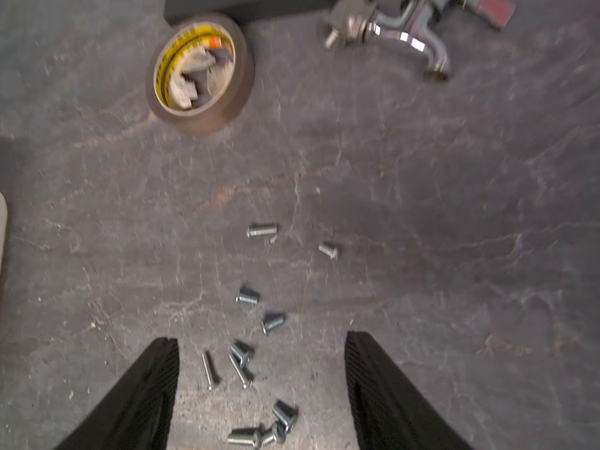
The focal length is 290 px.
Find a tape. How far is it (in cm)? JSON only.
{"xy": [211, 31], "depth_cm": 26.3}
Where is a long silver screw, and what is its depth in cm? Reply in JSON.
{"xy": [211, 379], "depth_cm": 21.2}
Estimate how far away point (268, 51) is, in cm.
25.9
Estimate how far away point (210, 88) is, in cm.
24.3
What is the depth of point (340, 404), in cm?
18.4
